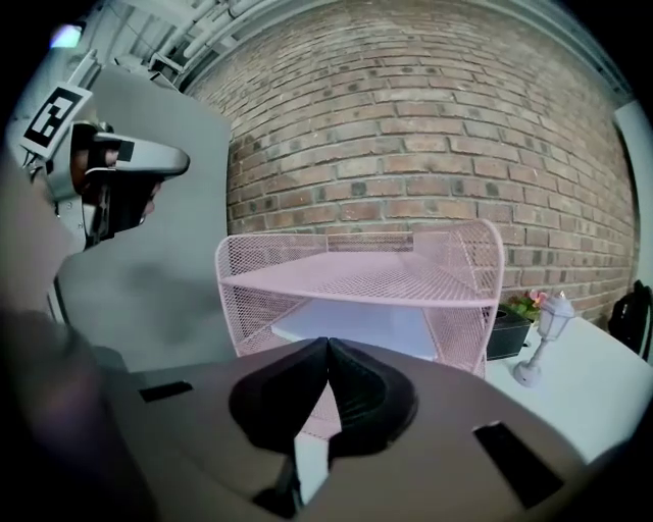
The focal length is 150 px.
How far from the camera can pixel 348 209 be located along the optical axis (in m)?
0.396

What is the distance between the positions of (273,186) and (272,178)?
26 millimetres

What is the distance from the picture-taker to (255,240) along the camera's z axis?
7.43 inches

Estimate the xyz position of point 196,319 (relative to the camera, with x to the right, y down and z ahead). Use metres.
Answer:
(-0.396, 0.173, 0.358)

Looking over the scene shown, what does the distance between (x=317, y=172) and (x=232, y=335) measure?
0.433 meters

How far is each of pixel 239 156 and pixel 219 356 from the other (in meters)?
0.753

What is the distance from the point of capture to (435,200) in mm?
321

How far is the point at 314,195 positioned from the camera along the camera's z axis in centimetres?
41.9

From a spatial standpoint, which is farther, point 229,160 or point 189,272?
point 229,160

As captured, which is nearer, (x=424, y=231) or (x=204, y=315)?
(x=424, y=231)

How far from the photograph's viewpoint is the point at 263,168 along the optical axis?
1.512ft

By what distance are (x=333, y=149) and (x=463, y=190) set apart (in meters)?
0.364

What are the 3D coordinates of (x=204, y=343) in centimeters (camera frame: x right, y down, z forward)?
(-39.5, 25.8, 37.4)

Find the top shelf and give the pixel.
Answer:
[347, 274]

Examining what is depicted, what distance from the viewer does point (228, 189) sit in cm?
52.9

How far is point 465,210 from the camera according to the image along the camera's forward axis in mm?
298

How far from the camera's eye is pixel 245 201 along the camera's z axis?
507 millimetres

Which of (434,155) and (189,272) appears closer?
(434,155)
